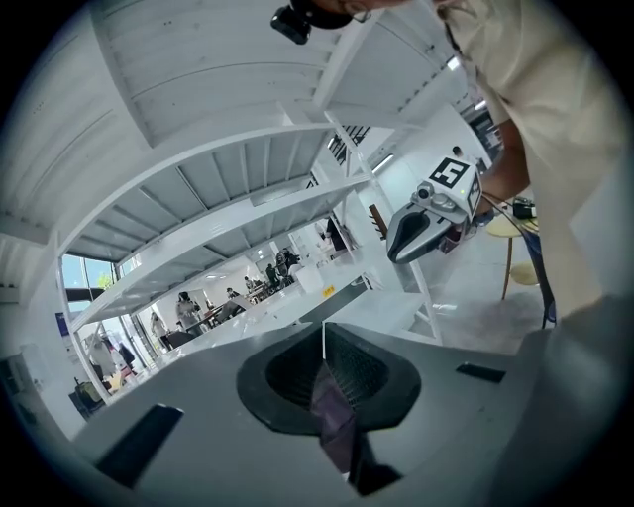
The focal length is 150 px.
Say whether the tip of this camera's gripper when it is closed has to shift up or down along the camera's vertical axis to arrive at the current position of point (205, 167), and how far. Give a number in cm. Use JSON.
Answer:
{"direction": "up", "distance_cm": 50.9}

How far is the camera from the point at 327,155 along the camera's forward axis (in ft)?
4.26

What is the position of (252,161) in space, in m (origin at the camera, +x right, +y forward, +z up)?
(-0.437, 0.823, 0.578)

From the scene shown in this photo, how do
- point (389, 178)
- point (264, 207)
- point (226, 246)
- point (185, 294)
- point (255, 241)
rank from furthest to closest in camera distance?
1. point (389, 178)
2. point (185, 294)
3. point (255, 241)
4. point (226, 246)
5. point (264, 207)

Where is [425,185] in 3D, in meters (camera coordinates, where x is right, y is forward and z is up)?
(0.172, 0.203, 0.109)

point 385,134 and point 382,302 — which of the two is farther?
point 385,134

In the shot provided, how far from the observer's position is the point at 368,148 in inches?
138.77

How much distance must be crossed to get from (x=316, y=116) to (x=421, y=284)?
7.005ft

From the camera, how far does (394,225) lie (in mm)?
242

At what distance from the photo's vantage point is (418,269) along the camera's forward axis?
0.85 meters

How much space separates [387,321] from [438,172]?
87.1 cm

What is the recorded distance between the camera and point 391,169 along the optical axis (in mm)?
4171

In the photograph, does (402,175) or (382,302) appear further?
(402,175)

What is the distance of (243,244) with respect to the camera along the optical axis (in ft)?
3.03

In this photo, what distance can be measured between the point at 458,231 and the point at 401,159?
16.506 feet

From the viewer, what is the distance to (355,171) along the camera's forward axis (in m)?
4.27

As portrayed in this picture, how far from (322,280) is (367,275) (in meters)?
0.88

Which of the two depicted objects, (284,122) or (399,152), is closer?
(284,122)

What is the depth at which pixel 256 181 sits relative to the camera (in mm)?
1058

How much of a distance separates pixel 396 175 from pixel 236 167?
4.83 metres

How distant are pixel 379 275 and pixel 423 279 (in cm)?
45.2

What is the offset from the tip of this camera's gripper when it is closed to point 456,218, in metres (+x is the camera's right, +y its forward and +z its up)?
(0.191, 0.062, 0.103)

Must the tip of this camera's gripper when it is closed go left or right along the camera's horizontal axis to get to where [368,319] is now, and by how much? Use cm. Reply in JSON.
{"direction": "right", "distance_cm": 31.7}

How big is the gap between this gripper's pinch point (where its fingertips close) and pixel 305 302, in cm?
49.0

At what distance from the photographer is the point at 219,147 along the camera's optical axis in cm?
53.4

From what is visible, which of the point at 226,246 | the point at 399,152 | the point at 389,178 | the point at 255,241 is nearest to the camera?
the point at 226,246

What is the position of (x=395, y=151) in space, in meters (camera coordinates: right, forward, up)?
(2.286, 3.751, 3.077)
